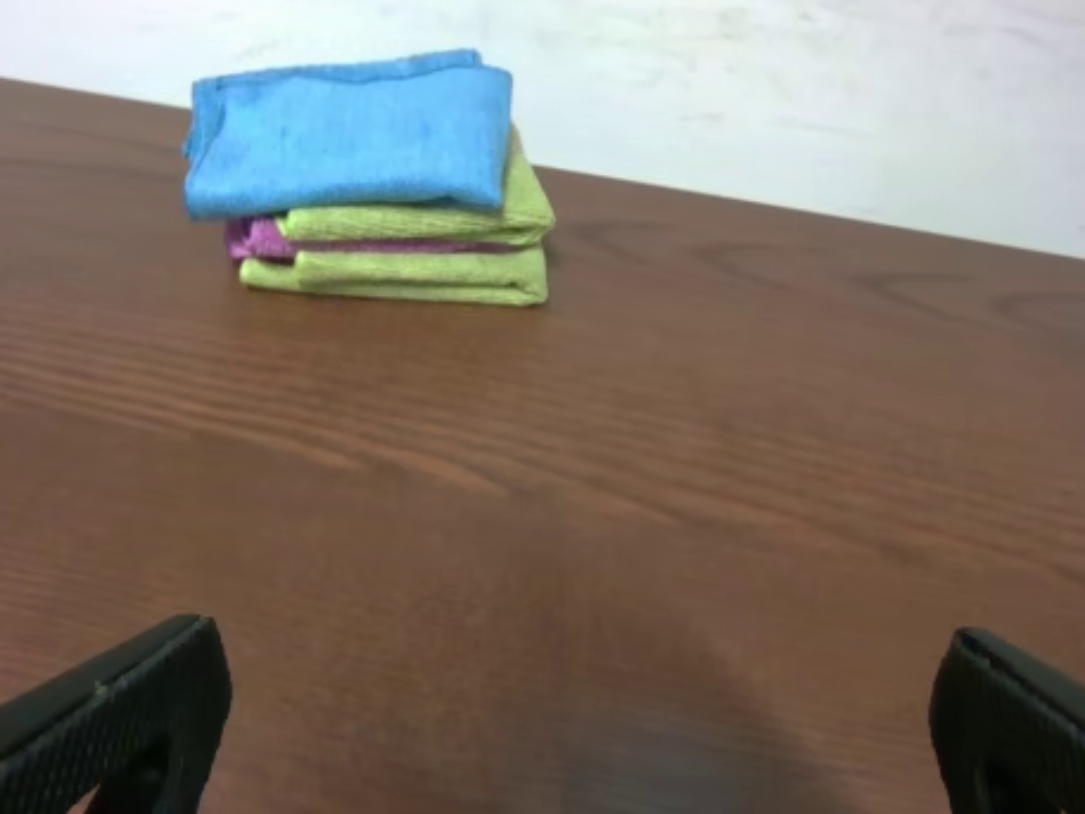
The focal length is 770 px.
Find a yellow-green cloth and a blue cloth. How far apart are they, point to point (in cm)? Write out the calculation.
Yellow-green cloth: at (471, 278), depth: about 43.1 cm
Blue cloth: at (388, 129), depth: about 40.9 cm
Offset across the image: about 8.7 cm
Depth offset = 43.1 - 40.9 = 2.2 cm
Straight-line distance = sqrt(offset across the image^2 + depth offset^2) = sqrt(8.7^2 + 2.2^2) = 9.0 cm
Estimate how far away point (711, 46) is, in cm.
57.4
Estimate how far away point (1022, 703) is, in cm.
7.7
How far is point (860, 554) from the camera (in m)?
0.33
